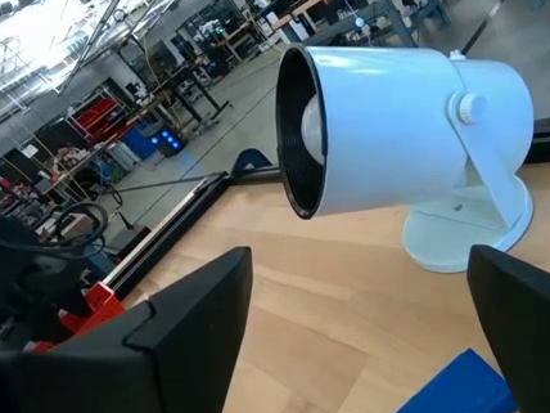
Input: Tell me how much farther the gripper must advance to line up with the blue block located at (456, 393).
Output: 7.3 centimeters
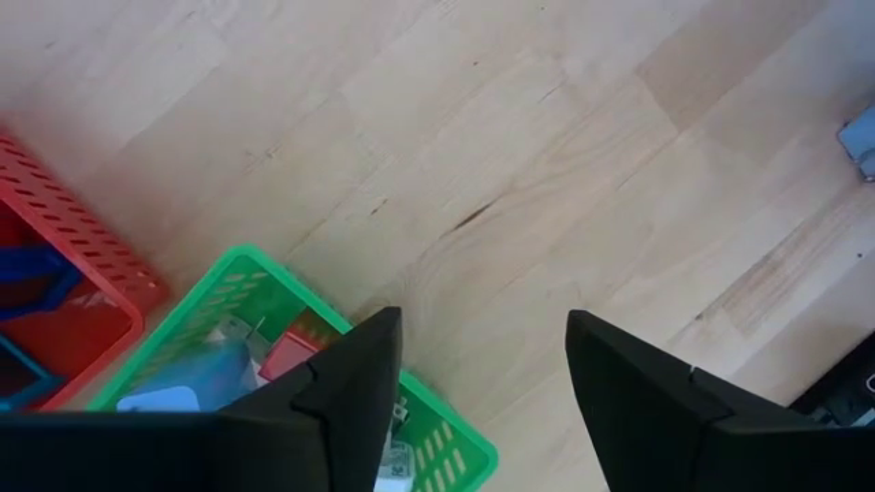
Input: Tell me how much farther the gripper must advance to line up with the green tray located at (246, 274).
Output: 9.0 centimeters
